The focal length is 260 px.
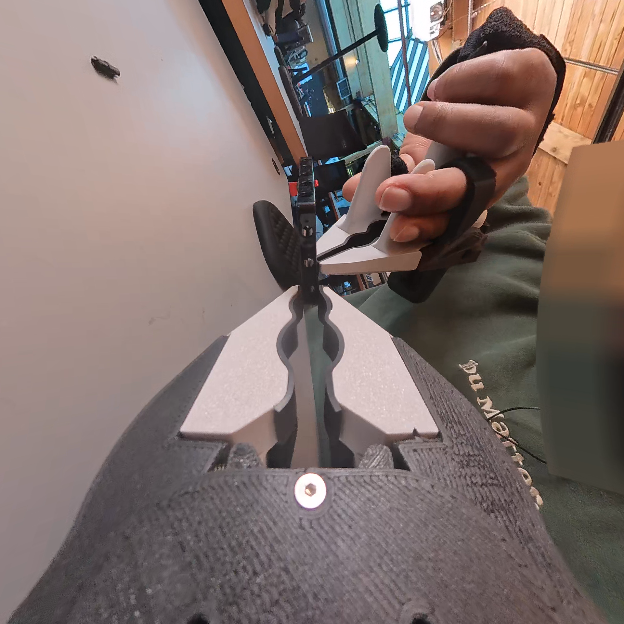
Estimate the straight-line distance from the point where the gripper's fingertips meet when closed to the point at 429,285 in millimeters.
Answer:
156

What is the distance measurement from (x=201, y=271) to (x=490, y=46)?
0.664ft

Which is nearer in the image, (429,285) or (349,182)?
(349,182)

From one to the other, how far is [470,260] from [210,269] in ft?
0.597

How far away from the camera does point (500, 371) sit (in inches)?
10.33

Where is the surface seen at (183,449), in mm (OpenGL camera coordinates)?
(-30, -32, -61)

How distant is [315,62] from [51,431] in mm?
6208

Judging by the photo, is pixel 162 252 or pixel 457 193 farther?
pixel 162 252

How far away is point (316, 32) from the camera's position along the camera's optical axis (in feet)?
14.700

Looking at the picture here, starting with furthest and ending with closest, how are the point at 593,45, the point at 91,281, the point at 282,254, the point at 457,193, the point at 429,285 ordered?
the point at 593,45
the point at 282,254
the point at 429,285
the point at 457,193
the point at 91,281

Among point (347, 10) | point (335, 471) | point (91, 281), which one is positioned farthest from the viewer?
point (347, 10)

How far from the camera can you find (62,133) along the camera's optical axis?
11.9 cm

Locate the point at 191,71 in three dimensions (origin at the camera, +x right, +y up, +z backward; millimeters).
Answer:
(-133, 265, -289)

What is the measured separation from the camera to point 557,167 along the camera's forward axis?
3256 mm

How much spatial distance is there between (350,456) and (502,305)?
0.762 ft

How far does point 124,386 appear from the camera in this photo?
0.107 meters

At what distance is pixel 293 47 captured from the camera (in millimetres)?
2768

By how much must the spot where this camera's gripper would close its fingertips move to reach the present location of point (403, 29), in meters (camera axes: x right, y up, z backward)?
(1.602, 4.927, -4.431)

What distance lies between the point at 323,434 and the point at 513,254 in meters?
0.299

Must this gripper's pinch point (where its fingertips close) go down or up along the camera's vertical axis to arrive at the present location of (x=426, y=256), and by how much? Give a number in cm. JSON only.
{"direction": "up", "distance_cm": 1.9}

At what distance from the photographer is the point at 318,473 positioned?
53 millimetres

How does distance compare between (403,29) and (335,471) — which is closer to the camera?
(335,471)

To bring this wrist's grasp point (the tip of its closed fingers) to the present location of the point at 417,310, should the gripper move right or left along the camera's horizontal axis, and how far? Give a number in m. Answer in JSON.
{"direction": "right", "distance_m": 0.134}

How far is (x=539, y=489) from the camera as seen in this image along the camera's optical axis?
206mm

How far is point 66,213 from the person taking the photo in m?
0.108

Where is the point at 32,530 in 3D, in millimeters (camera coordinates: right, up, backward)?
(-76, -59, -71)

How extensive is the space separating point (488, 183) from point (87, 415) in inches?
7.88
